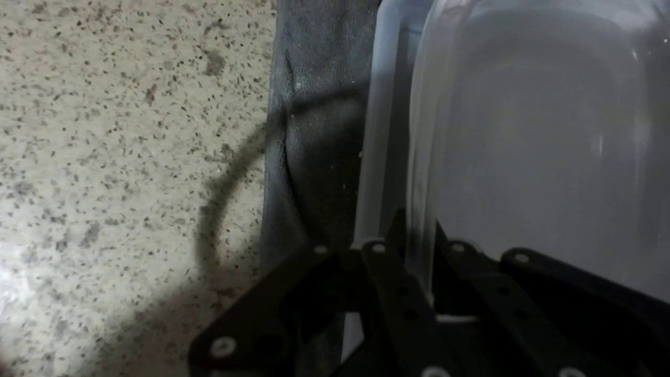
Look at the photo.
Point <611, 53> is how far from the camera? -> 22.4 centimeters
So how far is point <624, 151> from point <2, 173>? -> 36.6 centimeters
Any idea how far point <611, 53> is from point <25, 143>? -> 34.9 centimeters
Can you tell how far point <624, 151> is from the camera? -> 22.6 centimeters
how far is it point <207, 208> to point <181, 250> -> 3.2 centimeters
